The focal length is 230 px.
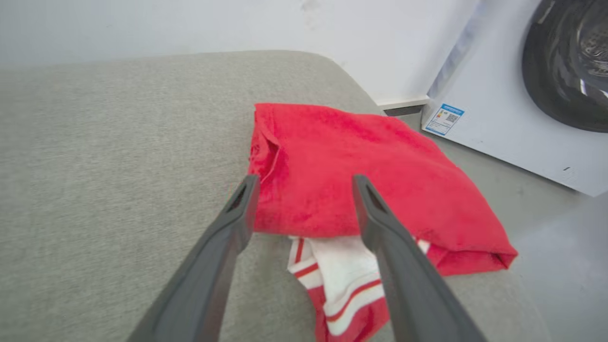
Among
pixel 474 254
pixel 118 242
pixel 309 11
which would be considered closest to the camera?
pixel 118 242

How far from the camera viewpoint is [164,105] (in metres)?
0.24

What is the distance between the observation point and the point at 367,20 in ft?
1.84

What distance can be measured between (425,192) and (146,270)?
0.19 m

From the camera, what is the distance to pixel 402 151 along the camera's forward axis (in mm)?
202

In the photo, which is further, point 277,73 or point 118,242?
point 277,73

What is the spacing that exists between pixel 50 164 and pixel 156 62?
191 millimetres

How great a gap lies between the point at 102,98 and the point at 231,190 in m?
0.18

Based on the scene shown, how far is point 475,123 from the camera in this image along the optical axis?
723 millimetres

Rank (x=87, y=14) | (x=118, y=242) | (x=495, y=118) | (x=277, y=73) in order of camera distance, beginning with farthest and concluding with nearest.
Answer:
1. (x=495, y=118)
2. (x=87, y=14)
3. (x=277, y=73)
4. (x=118, y=242)

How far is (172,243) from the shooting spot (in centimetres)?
15.1

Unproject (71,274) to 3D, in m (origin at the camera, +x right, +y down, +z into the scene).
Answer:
(-0.137, 0.063, 0.130)

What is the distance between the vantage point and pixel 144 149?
194 mm

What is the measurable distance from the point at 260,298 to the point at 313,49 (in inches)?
22.60

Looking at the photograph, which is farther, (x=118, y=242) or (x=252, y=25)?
(x=252, y=25)

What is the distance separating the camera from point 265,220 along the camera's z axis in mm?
153

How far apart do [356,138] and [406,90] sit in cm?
68.2

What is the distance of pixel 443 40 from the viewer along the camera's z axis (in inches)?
26.31

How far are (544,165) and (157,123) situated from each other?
1.06 m

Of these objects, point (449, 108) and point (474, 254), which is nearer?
point (474, 254)

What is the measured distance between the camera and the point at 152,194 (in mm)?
170

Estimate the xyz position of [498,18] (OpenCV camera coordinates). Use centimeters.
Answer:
(46.6, -36.0, 52.9)

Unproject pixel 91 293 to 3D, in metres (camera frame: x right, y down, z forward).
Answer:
(-0.122, 0.072, 0.127)
